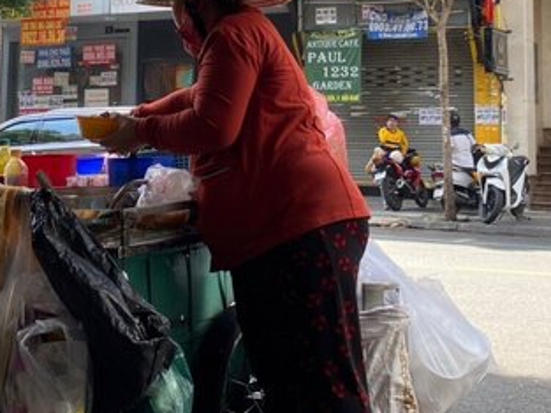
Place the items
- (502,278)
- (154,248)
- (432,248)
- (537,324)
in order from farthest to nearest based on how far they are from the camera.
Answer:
(432,248), (502,278), (537,324), (154,248)

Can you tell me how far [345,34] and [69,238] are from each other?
15532 mm

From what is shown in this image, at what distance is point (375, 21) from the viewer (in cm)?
1717

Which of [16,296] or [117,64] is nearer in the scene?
[16,296]

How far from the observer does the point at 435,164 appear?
1733cm

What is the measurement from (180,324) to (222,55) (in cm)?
86

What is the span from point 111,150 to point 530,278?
20.8ft

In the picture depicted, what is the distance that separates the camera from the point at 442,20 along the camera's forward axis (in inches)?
555

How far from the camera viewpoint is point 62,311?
225 cm

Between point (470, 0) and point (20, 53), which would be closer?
point (470, 0)

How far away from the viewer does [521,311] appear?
679cm

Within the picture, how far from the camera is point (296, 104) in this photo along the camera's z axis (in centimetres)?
255

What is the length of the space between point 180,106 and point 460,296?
201 inches

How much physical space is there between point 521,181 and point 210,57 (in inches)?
481

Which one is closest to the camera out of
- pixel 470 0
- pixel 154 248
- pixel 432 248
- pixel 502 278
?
pixel 154 248

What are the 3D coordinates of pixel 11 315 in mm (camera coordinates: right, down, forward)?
(-637, 263, 2248)

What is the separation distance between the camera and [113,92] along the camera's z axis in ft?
67.3

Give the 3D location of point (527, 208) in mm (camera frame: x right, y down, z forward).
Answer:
(4380, 30, 16536)

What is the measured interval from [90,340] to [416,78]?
16.3m

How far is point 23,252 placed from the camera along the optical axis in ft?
7.40

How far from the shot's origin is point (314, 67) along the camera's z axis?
57.9ft

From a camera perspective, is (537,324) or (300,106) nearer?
(300,106)

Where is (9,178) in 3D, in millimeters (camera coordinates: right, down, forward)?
(-804, -85, 2818)
